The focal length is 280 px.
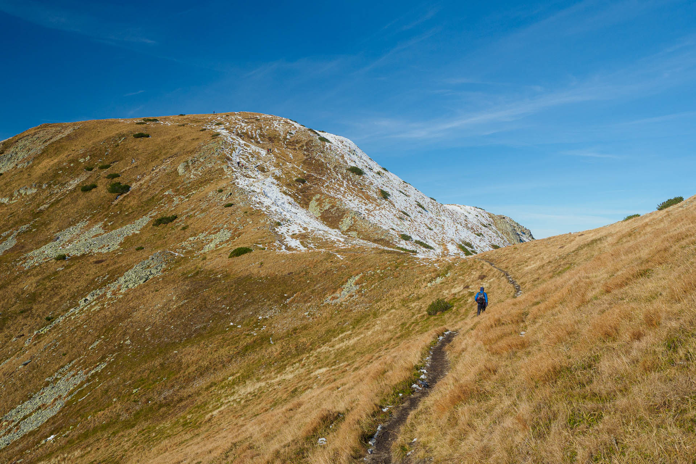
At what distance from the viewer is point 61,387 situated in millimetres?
27531

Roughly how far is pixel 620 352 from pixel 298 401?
15.6m

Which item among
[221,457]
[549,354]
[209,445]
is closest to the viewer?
[549,354]

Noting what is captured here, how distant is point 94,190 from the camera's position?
6316 centimetres

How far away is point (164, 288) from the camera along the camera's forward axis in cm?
3709

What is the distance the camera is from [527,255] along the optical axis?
1164 inches

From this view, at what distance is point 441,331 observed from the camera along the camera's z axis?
17.8 meters

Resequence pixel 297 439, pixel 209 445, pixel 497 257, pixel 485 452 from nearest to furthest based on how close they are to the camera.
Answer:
1. pixel 485 452
2. pixel 297 439
3. pixel 209 445
4. pixel 497 257

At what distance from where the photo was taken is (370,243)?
50.6m

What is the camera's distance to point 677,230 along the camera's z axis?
1269 cm

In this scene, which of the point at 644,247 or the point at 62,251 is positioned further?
the point at 62,251

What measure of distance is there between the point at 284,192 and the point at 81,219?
40297 mm

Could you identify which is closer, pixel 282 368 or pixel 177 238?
pixel 282 368

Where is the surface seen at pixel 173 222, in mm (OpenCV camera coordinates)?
(-32902, -1739, 53469)

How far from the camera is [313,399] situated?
15445mm

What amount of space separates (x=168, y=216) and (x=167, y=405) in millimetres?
40763

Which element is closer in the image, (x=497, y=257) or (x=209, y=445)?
(x=209, y=445)

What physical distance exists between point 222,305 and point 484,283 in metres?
28.7

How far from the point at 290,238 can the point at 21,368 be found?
109 feet

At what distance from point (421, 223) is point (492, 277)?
48186 millimetres

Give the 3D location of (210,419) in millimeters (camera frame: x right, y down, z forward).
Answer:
(-10310, 14124, 21359)

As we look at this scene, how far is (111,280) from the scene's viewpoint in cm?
4075

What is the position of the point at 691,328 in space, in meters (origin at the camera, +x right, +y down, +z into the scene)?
(7.15, 2.00, 5.91)
